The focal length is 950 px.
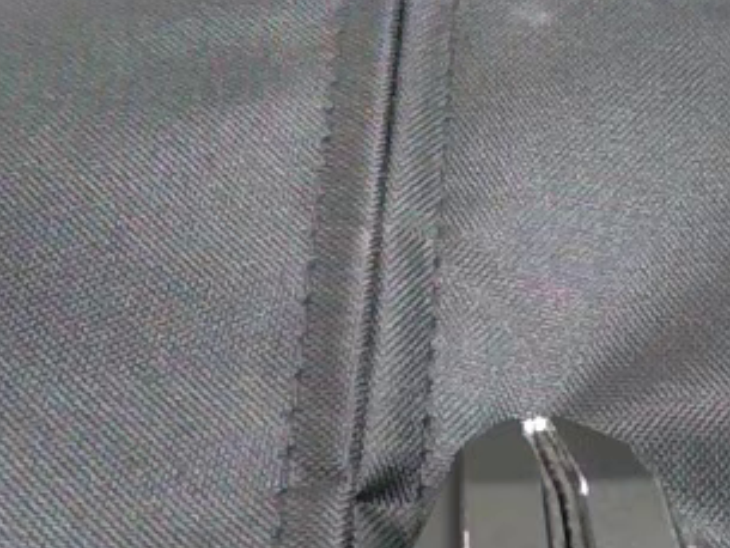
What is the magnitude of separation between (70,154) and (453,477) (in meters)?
0.07

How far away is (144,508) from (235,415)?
1.3 cm

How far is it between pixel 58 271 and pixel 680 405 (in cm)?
7.1

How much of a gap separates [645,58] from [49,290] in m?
0.09

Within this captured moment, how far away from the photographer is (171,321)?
10.6 centimetres

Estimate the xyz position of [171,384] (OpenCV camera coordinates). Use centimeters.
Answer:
(-2.0, 1.2, 10.1)

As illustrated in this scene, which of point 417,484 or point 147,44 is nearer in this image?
point 417,484

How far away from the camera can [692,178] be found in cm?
12.2

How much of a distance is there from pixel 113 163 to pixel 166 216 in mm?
11

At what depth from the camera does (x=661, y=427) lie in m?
0.10

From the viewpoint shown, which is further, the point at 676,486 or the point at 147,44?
the point at 147,44

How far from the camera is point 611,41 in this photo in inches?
5.41

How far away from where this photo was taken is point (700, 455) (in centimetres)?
9.7

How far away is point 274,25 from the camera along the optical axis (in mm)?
137

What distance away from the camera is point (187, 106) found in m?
0.13

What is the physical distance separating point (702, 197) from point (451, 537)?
0.220 ft

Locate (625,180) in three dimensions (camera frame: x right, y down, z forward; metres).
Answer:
(0.034, -0.012, 0.121)

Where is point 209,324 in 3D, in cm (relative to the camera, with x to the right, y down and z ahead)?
(-1.7, 0.6, 10.6)

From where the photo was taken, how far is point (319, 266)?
109 mm

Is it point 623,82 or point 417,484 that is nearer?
point 417,484

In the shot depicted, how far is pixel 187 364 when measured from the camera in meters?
0.10
